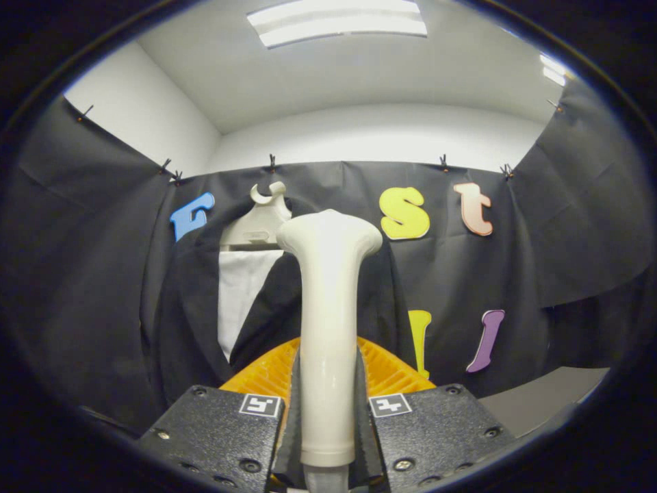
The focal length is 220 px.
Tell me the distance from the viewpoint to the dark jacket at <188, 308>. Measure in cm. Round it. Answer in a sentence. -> The dark jacket at <188, 308> lies at roughly 26 centimeters from the camera.
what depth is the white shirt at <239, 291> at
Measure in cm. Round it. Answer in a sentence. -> The white shirt at <239, 291> sits 29 centimeters from the camera.
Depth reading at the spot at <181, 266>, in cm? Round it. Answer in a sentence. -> The estimated depth of the spot at <181, 266> from the camera is 30 centimeters.
